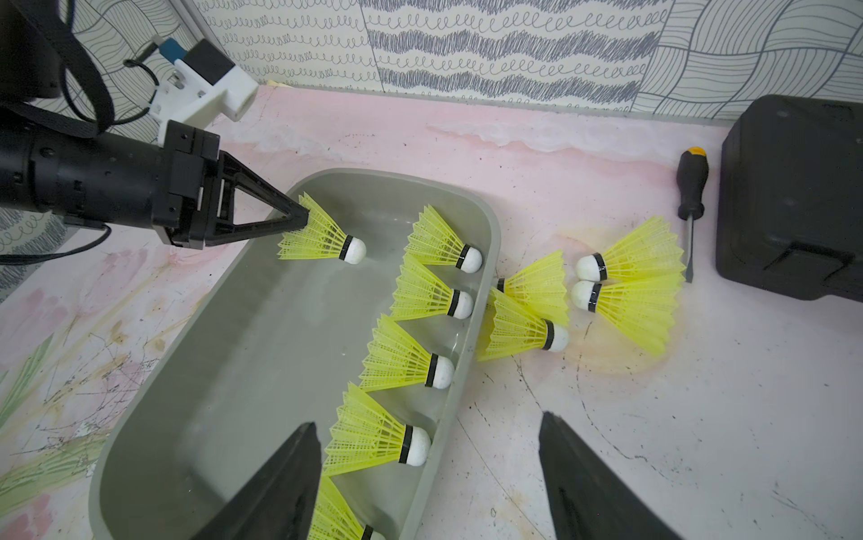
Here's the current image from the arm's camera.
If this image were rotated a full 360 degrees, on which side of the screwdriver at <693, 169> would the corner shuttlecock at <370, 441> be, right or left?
Left
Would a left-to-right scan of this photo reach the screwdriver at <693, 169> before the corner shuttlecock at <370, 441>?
No
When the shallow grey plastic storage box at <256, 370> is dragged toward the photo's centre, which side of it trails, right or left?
Left
